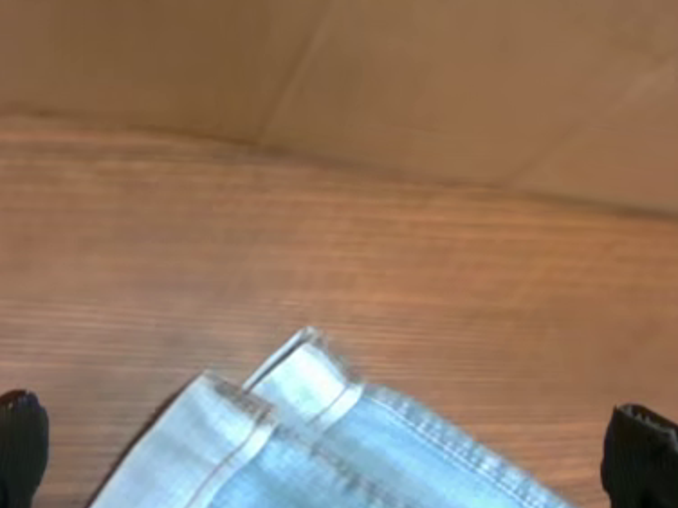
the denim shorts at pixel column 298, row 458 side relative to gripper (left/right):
Left
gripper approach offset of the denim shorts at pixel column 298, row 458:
10.2 centimetres
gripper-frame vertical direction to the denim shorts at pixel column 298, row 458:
Down
